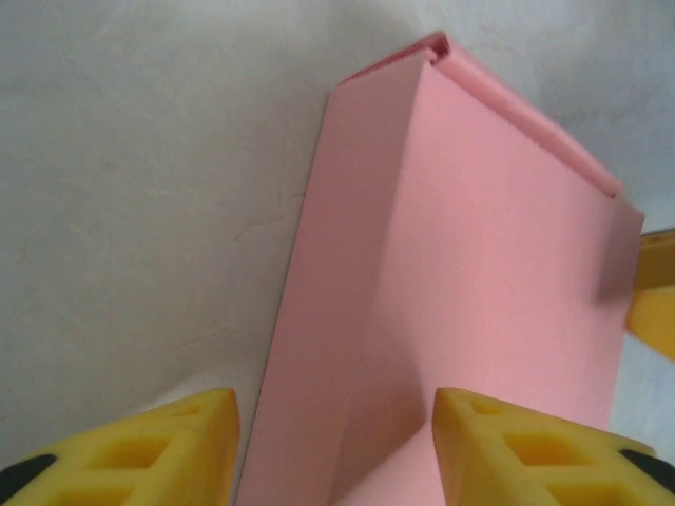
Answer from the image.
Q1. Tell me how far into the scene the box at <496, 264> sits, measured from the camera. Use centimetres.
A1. 11.1 centimetres.

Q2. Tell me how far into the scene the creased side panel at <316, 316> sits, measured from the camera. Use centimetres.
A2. 10.1 centimetres.

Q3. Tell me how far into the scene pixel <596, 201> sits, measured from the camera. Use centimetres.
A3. 14.1 centimetres.

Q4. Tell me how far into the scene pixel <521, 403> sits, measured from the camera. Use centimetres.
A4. 12.4 centimetres.

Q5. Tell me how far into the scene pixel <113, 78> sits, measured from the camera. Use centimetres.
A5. 8.9 centimetres.

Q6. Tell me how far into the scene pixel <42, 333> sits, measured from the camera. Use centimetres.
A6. 8.5 centimetres.

